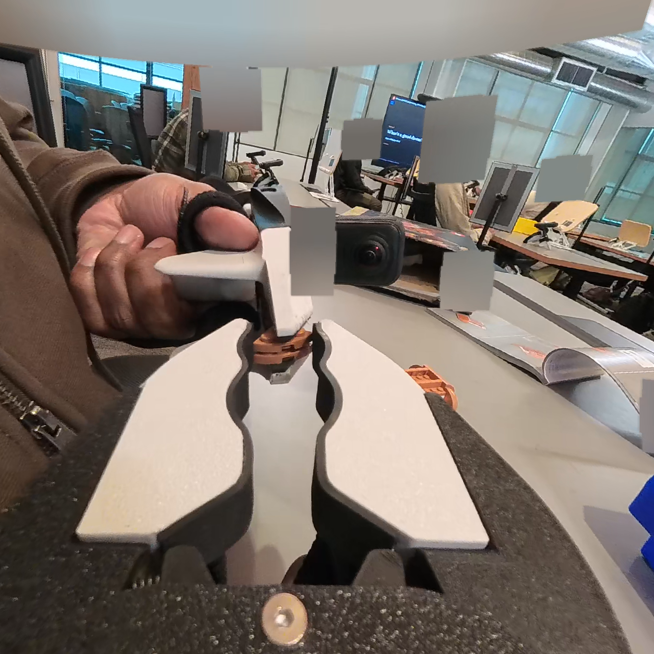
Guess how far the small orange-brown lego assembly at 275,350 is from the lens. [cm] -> 13.1
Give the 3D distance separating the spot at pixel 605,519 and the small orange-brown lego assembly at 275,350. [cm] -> 28.4
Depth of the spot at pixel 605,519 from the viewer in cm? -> 28.1
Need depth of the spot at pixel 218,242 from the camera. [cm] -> 17.6
